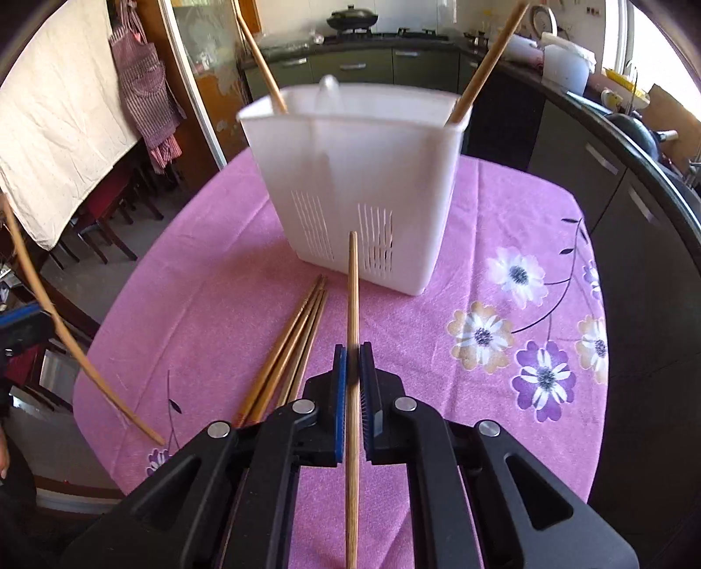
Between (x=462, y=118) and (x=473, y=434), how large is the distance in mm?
128

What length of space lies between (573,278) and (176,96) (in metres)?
1.453

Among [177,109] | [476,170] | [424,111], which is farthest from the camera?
[177,109]

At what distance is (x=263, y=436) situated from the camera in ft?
0.215

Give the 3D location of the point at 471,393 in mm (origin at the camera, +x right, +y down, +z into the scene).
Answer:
(95, 80, 181)

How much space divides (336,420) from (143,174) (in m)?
2.294

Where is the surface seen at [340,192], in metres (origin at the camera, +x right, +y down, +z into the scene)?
(-0.005, -0.061, 0.164)

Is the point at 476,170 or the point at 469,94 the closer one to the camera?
the point at 469,94

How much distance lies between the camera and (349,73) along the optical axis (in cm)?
119.4

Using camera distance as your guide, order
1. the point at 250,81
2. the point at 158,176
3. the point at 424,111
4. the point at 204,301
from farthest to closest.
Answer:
the point at 158,176 → the point at 250,81 → the point at 204,301 → the point at 424,111

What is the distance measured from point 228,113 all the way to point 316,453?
157.2 centimetres

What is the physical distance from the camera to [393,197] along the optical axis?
0.148m

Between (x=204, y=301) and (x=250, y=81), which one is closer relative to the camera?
(x=204, y=301)

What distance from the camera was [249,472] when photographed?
52 millimetres

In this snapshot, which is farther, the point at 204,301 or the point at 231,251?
the point at 231,251

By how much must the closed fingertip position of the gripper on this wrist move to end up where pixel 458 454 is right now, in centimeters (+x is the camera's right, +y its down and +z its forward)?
(3.2, 1.3, -6.5)

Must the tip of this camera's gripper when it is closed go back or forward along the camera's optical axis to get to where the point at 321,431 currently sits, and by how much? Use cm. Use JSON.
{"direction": "back", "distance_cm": 5.7}

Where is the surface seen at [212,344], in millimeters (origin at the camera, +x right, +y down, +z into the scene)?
(-128, 53, 228)

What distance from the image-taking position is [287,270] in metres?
0.266

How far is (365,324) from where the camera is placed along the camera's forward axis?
0.739 ft

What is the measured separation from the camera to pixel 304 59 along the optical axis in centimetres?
110.8

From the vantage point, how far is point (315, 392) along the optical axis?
0.298ft

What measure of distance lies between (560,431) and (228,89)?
171.8cm

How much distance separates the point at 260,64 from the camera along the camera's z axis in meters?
0.139

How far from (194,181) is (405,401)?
1.600 meters

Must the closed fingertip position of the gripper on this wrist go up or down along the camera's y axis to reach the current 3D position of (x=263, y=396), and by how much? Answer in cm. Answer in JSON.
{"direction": "down", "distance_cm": 4.9}

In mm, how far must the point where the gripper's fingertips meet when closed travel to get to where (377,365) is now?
82
